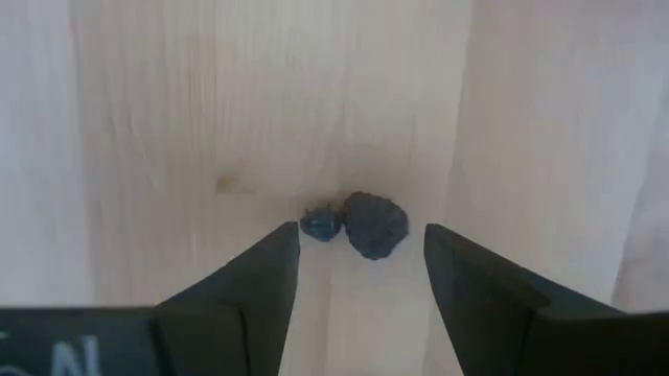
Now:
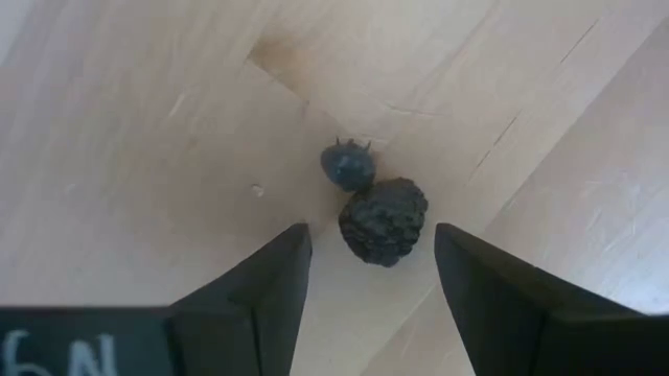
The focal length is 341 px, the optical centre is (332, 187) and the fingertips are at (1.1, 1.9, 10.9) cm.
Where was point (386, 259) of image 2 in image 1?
[380, 251]
